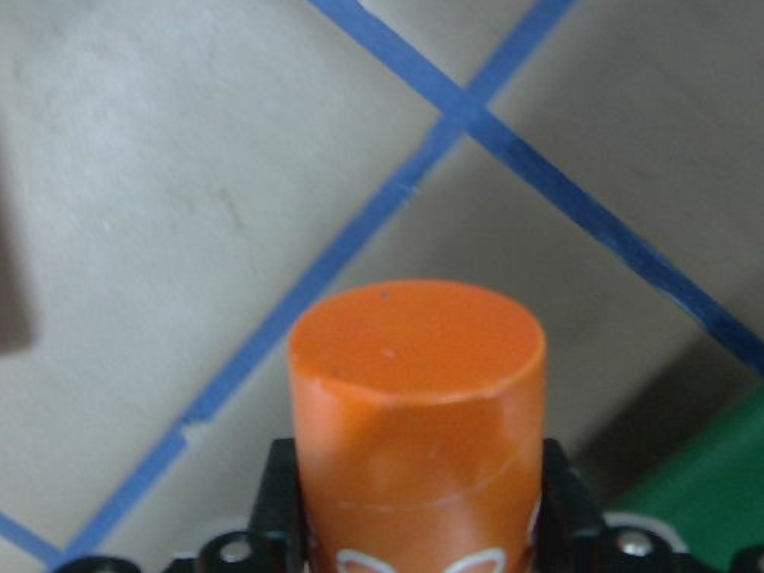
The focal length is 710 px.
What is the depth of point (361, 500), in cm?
12.0
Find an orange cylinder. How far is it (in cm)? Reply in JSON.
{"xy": [419, 382], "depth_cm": 11.6}
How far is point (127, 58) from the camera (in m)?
0.229
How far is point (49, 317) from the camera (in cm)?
25.6
